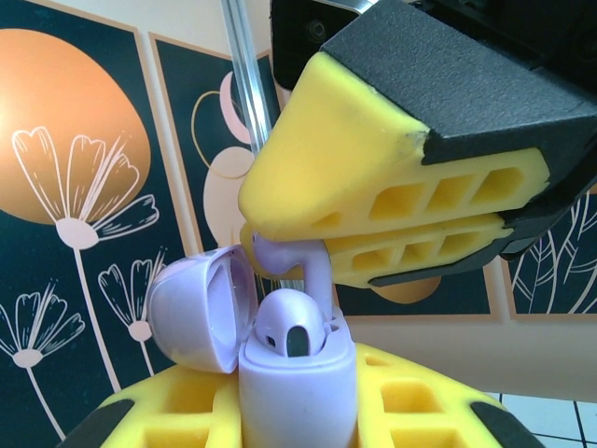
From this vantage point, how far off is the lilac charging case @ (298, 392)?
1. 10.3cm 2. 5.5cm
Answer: 2. 5.5cm
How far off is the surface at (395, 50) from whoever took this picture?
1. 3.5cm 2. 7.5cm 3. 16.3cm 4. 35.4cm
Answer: 2. 7.5cm
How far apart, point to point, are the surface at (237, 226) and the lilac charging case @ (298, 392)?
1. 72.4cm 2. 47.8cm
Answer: 1. 72.4cm
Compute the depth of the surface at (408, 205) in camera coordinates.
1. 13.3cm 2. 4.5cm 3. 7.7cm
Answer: 3. 7.7cm
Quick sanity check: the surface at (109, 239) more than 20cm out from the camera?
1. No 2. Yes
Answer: 2. Yes
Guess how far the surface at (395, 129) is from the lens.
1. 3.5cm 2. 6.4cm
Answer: 2. 6.4cm
